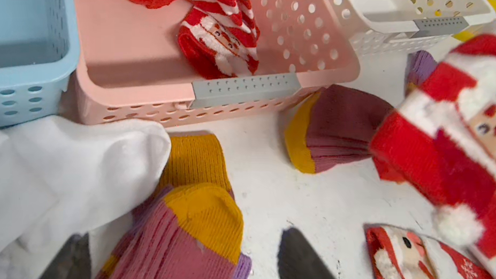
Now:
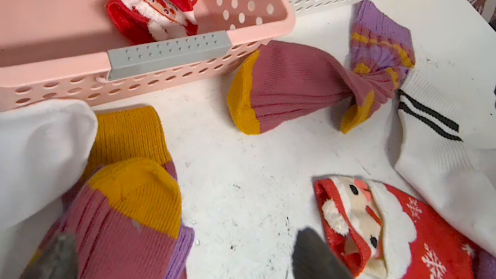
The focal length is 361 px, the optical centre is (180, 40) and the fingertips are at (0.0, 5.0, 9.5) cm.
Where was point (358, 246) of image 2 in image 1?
out of view
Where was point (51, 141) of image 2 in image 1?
[126, 157]
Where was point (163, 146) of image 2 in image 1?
[224, 174]
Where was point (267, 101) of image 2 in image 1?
[322, 142]
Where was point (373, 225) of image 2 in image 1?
out of view
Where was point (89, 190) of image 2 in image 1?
[164, 207]
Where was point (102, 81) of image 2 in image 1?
[180, 108]
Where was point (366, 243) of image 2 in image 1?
out of view
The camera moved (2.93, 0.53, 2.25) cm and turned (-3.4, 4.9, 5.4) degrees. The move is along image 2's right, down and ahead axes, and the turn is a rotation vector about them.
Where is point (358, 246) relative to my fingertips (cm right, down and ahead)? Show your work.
Same point in image 1: out of view, so can't triangulate
Depth by eye ≈ 25.6 cm
Right of the camera ≈ 12.6 cm
Down from the camera ≈ 13.7 cm
From the fingertips = (right, down, depth) - fingertips = (12.6, 13.7, 25.6) - (0.0, 5.0, 9.5) = (12.6, 8.7, 16.1) cm
Between the fingers? no
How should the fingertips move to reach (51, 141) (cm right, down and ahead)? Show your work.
Same point in image 1: (126, 157)
Lens distortion: small
With the camera's turn undone = (126, 157) rotated by (3.4, -4.9, -5.4) degrees = (106, 141)
Disparity in x = 106 - 51 = 55 px
Pixels from centre = 106 - 180 = -74 px
Depth = (focal length · move right - pixels from centre · move ahead) / disparity = (361 · 2.93 - (-74) · 2.25) / 55 = (1057.73 - (-166.5)) / 55 = 1224.23 / 55 = 22.3 cm
Right of the camera ≈ -8.0 cm
Down from the camera ≈ 5.9 cm
From the fingertips = (right, down, depth) - fingertips = (-8.0, 5.9, 22.3) - (0.0, 5.0, 9.5) = (-8.0, 0.9, 12.8) cm
Between the fingers? no
